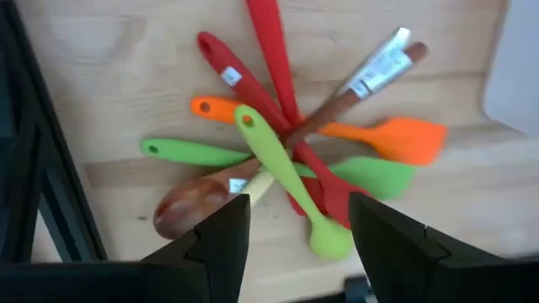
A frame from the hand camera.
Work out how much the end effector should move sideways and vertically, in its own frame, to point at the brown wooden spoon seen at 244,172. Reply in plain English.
To line the gripper up with the brown wooden spoon seen at 244,172 in its own frame, it should move 1.3 in left and 1.2 in down.
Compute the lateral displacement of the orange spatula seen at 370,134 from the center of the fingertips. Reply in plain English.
The left-right offset of the orange spatula seen at 370,134 with respect to the end effector is 2.7 in right.
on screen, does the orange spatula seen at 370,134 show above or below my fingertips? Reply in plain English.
In the shot, the orange spatula seen at 370,134 is above the fingertips.
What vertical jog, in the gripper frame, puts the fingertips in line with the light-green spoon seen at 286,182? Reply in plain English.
In gripper coordinates, the vertical correction needed to align with the light-green spoon seen at 286,182 is 1.3 in down.
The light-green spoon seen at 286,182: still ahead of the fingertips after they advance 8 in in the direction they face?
No.
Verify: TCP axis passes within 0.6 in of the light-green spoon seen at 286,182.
No.
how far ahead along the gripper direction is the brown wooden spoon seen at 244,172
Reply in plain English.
For the fingertips to be even with the brown wooden spoon seen at 244,172, the arm must advance 4.0 in.
